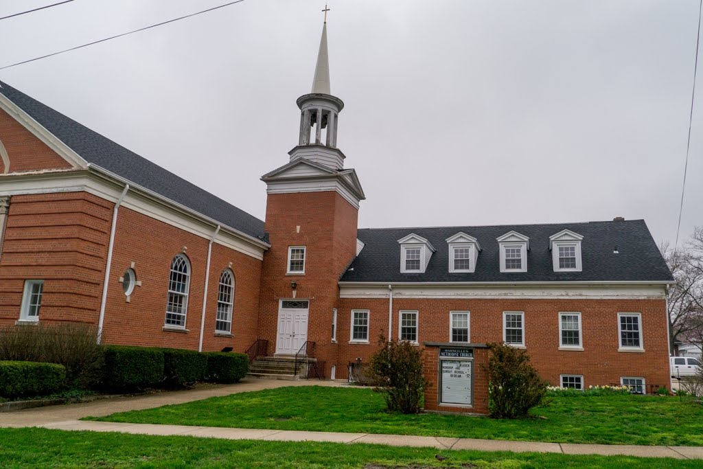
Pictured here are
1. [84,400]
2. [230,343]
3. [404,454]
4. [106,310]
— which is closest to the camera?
[404,454]

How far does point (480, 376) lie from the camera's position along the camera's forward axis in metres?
12.6

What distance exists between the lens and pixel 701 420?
11.9 m

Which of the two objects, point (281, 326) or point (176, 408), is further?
point (281, 326)

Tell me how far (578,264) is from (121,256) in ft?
61.2

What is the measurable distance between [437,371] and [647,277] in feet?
49.3

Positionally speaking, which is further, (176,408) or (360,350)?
(360,350)

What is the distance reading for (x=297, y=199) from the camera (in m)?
27.6

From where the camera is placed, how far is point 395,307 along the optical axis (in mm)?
27047

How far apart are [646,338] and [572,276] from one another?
147 inches

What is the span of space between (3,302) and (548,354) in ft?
66.3

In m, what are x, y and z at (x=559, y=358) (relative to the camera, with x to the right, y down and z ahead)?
(8.67, 5.19, 24.25)

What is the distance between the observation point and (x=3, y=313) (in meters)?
17.3

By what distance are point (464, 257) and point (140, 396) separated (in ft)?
53.4

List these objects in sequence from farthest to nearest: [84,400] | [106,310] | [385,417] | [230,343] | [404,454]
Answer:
[230,343] > [106,310] > [84,400] > [385,417] > [404,454]

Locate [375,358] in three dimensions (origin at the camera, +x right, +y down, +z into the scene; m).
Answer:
(0.55, 2.87, 13.47)

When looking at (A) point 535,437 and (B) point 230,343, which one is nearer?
(A) point 535,437

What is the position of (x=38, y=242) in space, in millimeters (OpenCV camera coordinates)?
(-9455, 249, 17516)

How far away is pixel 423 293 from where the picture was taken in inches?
1054

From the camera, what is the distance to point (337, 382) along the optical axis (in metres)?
23.4

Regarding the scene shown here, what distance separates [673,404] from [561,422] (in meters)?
5.13

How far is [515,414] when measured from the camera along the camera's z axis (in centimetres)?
1227

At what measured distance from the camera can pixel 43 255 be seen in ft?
56.7
